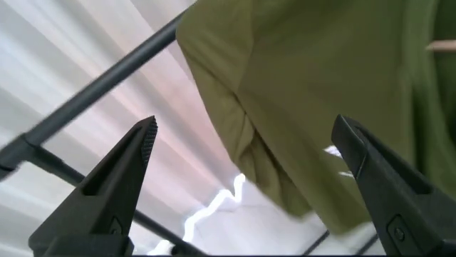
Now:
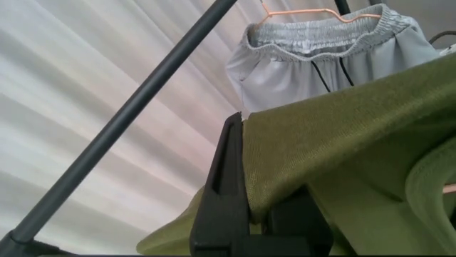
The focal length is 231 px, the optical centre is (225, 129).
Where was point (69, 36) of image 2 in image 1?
out of view
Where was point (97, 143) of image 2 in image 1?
[114, 69]
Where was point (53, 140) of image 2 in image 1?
[60, 70]
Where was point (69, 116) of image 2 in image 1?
[79, 50]
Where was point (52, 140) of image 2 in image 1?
[59, 69]
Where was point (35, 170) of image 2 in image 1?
[38, 96]
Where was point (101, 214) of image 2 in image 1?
[94, 153]
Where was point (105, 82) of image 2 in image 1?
[121, 23]
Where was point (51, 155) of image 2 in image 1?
[56, 84]
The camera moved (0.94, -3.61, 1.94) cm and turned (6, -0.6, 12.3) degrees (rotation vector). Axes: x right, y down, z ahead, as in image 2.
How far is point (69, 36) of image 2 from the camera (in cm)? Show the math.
In image 1: out of view, so can't triangulate
Estimated depth ≈ 75.5 cm
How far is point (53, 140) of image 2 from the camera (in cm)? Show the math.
In image 1: (60, 70)
Lens distortion: small
Corrected for the turn = (60, 70) rotated by (-6, 0.6, -12.3) degrees = (60, 131)
Disparity in y = 131 - 140 = -9 px, too small to triangulate
Estimated depth ≈ 80.9 cm
